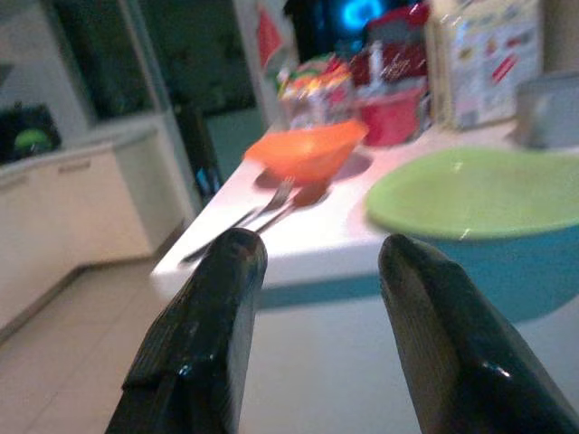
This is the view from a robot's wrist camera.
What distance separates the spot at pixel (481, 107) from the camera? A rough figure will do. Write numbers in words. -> Twenty-three inches.
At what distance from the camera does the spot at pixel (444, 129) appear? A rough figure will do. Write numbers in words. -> Twenty-five inches.
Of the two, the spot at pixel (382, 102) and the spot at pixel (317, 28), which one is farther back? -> The spot at pixel (317, 28).
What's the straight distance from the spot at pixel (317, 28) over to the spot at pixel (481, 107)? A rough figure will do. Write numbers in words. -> Sixteen inches.
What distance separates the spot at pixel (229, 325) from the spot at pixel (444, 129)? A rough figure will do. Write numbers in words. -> Twenty-five inches.
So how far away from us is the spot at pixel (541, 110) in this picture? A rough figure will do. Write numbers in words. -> Seventeen inches.
